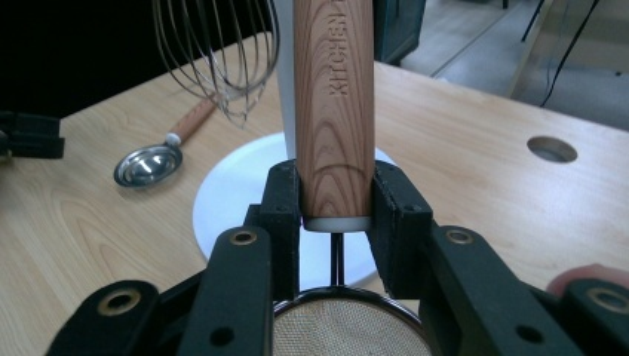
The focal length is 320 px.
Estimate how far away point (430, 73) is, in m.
1.88
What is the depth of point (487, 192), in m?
0.32
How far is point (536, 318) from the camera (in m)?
0.05
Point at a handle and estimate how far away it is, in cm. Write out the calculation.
Location: (334, 97)
Edges: (296, 116), (373, 115)
Apparent size = √((373 − 296)² + (116 − 115)²) = 77 px
Physical size ≈ 2.4 cm
Distance = focal length × physical size / apparent size = 320 × 2.4 / 77 = 10.0 cm
